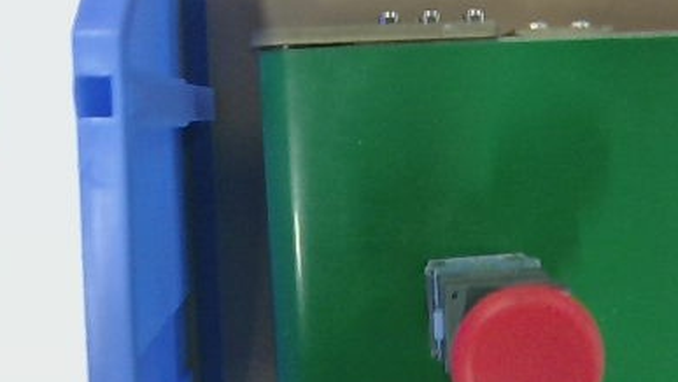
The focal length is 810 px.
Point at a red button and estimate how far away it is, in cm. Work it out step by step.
Position in the image: (528, 349)
Edges: (452, 360), (603, 360)
Apparent size = 603 − 452 = 151 px
Physical size ≈ 3.8 cm
Distance from the camera = focal length × physical size ÷ apparent size = 810 × 3.8 ÷ 151 = 20.4 cm
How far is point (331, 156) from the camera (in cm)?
26.6
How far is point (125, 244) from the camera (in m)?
0.200
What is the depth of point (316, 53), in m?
0.262
